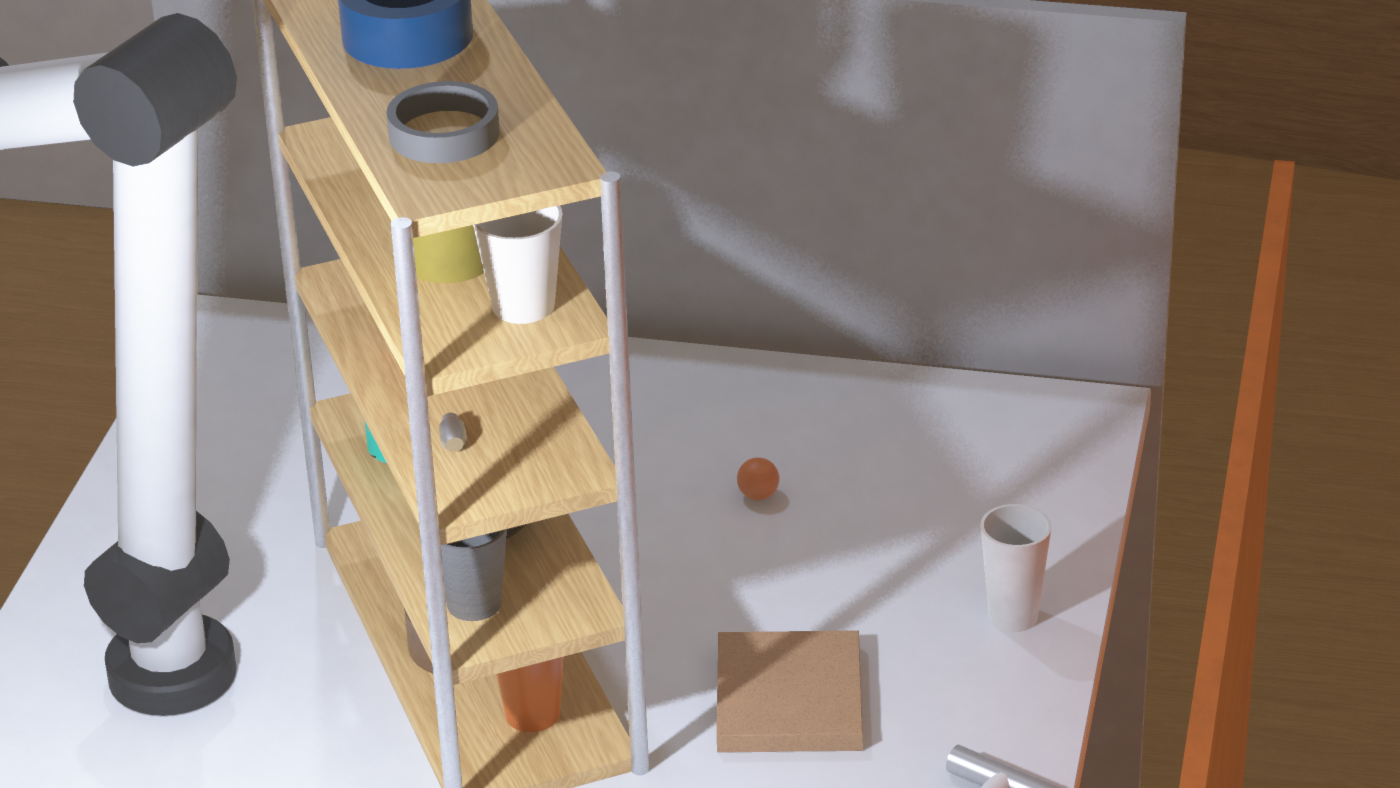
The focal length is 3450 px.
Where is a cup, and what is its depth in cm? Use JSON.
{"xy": [521, 263], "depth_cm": 282.8}
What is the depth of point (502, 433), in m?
3.007
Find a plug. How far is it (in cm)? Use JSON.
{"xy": [452, 432], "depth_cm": 297.4}
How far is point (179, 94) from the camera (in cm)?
279.7
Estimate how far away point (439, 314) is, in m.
2.886
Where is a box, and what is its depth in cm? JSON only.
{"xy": [789, 691], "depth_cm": 317.9}
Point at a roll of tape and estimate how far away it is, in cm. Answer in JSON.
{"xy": [447, 141], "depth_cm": 277.8}
